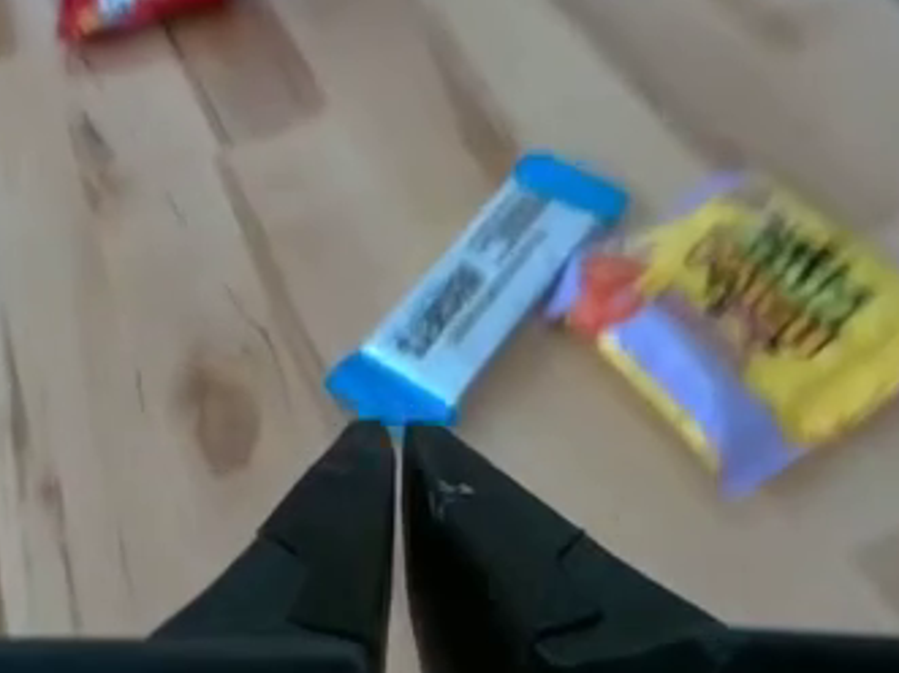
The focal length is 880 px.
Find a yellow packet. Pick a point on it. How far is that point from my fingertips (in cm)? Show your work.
Where the fingertips would meet: pixel (402, 467), depth ≈ 11.0 cm
Yellow packet: pixel (759, 321), depth ≈ 20.6 cm
Ahead = object depth - fingertip depth = 20.6 - 11.0 = 9.6 cm
Right of the fingertips ≈ 9.3 cm
Down from the fingertips ≈ -1.7 cm
Straight-line distance = sqrt(ahead^2 + right^2 + down^2) = sqrt(9.6^2 + 9.3^2 + (-1.7)^2) = 13.5 cm
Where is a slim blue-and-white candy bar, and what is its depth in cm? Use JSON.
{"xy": [403, 378], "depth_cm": 22.0}
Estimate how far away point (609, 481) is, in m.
0.204
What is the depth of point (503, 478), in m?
0.086
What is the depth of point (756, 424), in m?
0.193
